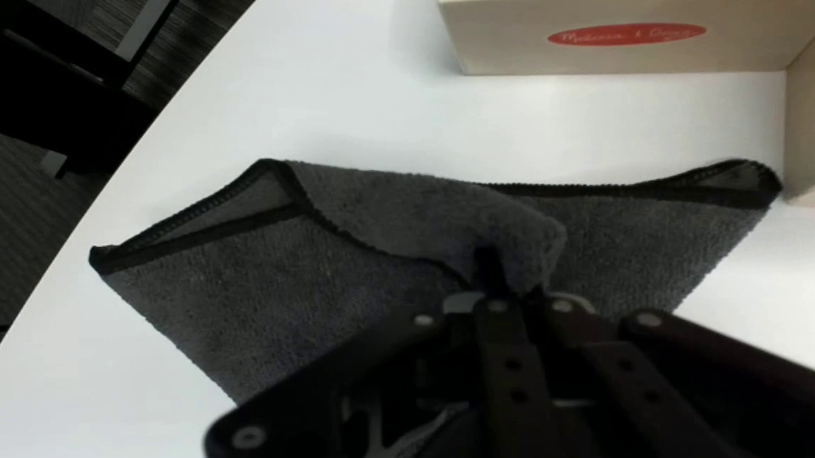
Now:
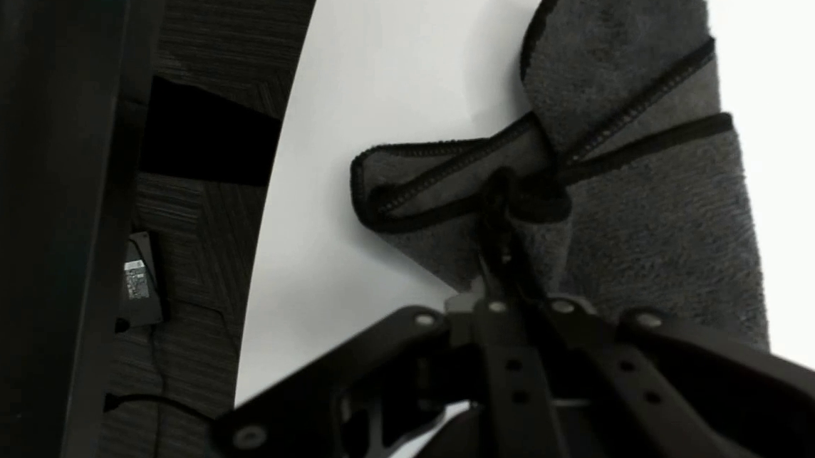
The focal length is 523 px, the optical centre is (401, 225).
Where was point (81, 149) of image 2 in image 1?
out of view
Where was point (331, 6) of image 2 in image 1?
[195, 86]
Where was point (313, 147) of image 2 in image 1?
[133, 189]
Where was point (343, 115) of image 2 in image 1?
[163, 174]
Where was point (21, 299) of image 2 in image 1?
out of view
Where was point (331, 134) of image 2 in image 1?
[149, 185]
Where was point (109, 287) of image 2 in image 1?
out of view
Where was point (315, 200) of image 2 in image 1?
[114, 232]
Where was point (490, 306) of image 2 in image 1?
on the gripper
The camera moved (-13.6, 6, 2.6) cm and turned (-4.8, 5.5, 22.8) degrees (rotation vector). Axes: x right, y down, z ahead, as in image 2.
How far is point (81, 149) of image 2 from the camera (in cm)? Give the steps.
In image 1: out of view, so can't triangulate
Depth ≈ 17.1 cm
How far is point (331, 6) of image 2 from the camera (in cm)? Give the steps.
In image 1: (195, 86)
Lens distortion: small
Without the rotation = (195, 86) rotated by (4.8, -5.5, -22.8) degrees = (81, 140)
Shift in x = 81 - 331 = -250 px
Pixels from centre = 81 - 401 = -320 px
Depth = (focal length * move right - pixels from centre * move ahead) / shift = (523 * (-13.6) - (-320) * 2.6) / (-250) = (-7112.8 - (-832)) / (-250) = -6280.8 / (-250) = 25.1 cm
